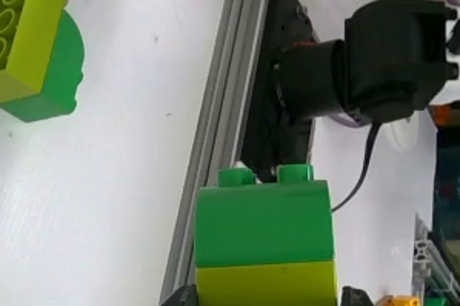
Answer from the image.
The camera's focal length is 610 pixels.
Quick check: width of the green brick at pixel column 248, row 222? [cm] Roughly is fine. 2 cm.
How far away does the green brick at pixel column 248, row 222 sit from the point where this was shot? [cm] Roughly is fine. 14 cm.
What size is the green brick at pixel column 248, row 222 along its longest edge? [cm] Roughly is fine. 3 cm.
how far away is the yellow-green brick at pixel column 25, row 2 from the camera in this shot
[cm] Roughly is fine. 27 cm.
